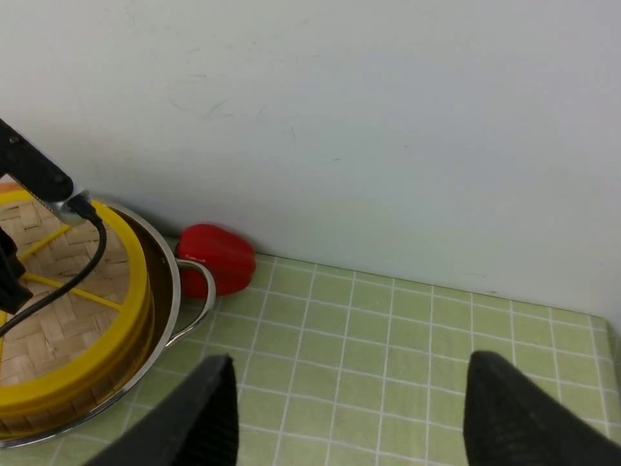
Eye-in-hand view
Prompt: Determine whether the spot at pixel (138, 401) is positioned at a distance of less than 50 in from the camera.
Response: Yes

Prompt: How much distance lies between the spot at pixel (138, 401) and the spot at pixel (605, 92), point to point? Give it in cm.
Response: 50.0 cm

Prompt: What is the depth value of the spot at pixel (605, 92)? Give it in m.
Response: 0.470 m

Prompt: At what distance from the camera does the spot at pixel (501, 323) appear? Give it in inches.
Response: 26.6 in

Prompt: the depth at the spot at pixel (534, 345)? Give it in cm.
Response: 65.9 cm

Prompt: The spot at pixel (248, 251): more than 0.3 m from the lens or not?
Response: Yes

